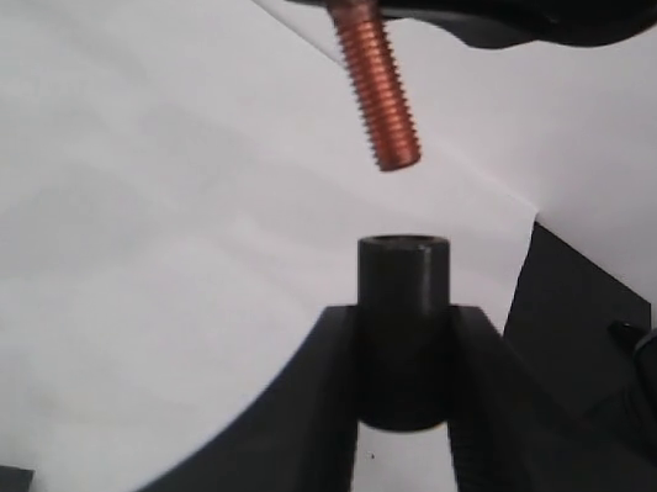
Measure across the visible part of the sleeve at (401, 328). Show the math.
Physical size ≈ 3.4 cm
Opposite edges: (398, 431), (405, 236)
Size in pixels = √((405 − 398)² + (431 − 236)²) = 195 px
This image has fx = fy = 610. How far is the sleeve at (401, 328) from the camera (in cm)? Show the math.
Depth = focal length × physical size ÷ size in pixels = 610 × 3.4 ÷ 195 = 10.6 cm
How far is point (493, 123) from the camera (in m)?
0.72
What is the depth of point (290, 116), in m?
0.65
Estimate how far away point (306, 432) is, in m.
0.07
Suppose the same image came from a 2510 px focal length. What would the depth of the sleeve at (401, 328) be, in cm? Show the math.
Depth = focal length × physical size ÷ size in pixels = 2510 × 3.4 ÷ 195 = 43.8 cm
